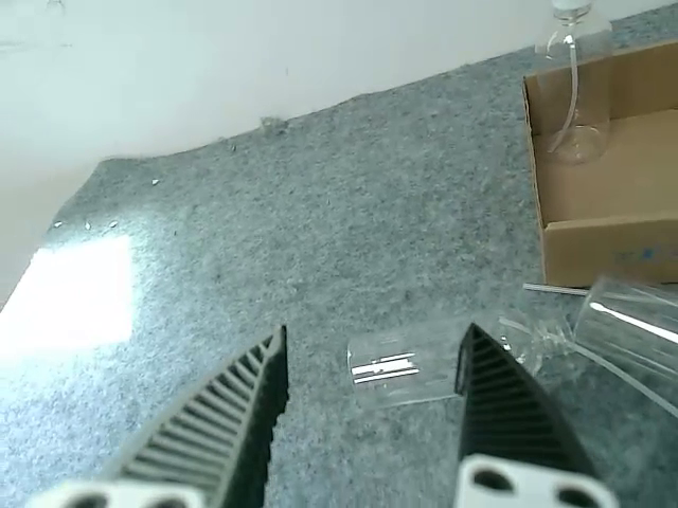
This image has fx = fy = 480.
From the look of it, pixel column 421, row 258 is 13.2 inches from the camera.
Pixel column 248, row 59 lies at roughly 19.6 inches from the camera.
Weighing pixel column 575, row 262 against pixel column 57, row 31 for camera distance, the nearer is pixel column 575, row 262.
